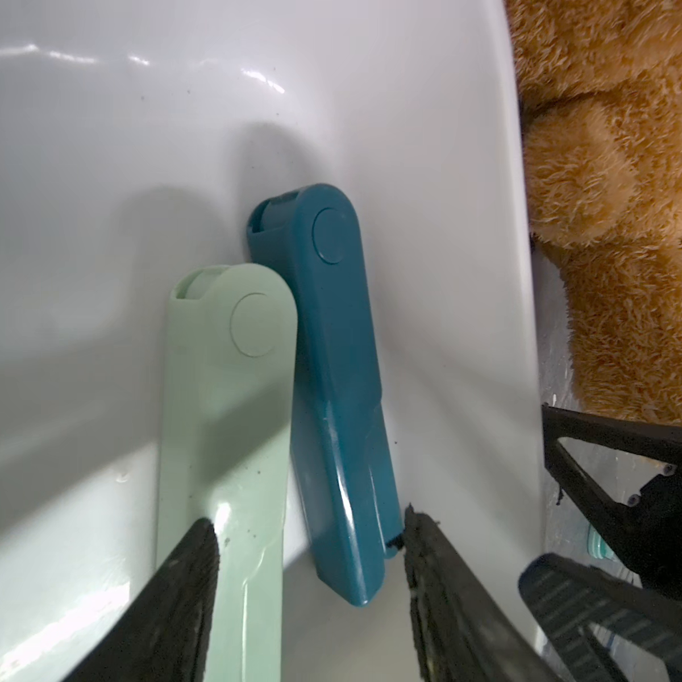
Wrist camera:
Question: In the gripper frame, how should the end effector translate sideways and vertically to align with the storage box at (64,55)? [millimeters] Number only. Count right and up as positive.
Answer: [-57, 100]

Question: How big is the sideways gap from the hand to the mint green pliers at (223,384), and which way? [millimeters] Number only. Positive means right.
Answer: -22

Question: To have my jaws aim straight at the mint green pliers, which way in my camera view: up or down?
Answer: up

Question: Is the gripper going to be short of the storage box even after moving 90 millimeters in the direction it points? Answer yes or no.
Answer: No.

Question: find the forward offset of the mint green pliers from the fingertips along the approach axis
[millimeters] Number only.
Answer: 16

